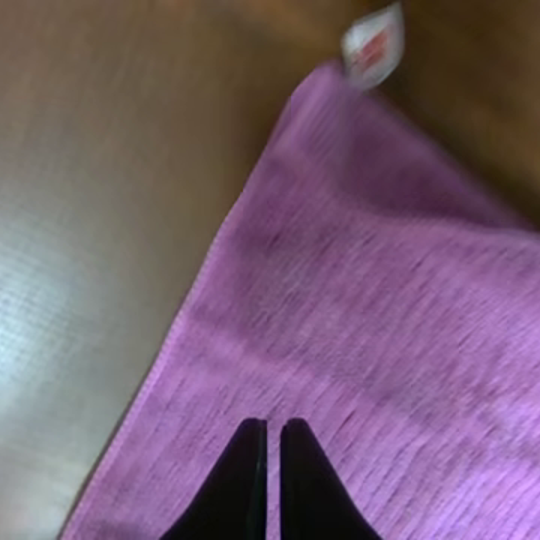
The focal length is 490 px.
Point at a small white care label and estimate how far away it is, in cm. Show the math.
Location: (372, 44)
Opposite edges: (346, 62), (402, 37)
Size in pixels = √((402 - 346)² + (62 - 37)²) = 61 px
True size ≈ 2.2 cm
Depth = focal length × true size / size in pixels = 490 × 2.2 / 61 = 17.7 cm
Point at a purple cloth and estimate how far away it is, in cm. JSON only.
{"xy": [504, 365], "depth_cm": 20.7}
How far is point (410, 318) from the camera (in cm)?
19.4
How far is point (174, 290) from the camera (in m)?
0.17
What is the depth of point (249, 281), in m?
0.18
